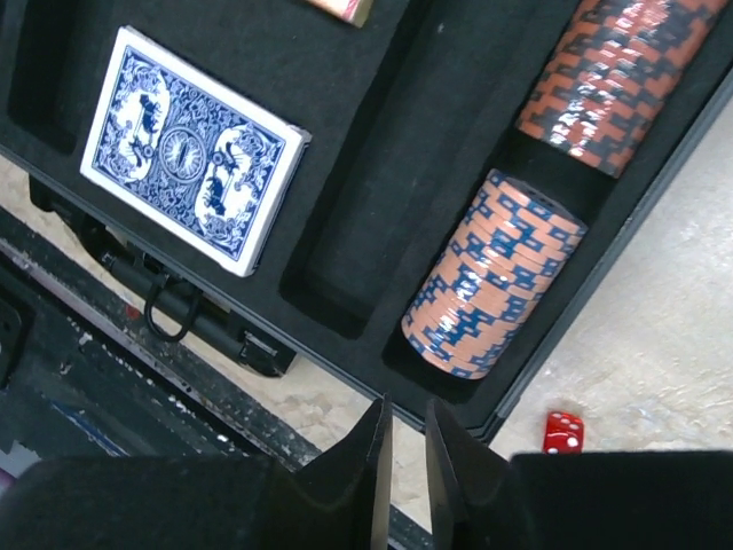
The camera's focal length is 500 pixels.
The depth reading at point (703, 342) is 21 centimeters.
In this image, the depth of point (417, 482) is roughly 27 centimeters.
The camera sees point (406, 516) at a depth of 28 centimeters.
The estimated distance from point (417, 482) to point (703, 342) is 16 centimeters.
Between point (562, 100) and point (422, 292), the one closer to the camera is point (562, 100).
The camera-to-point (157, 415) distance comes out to 33 centimeters.
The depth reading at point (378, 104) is 20 centimeters.
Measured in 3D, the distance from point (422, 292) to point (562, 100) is 8 centimeters.
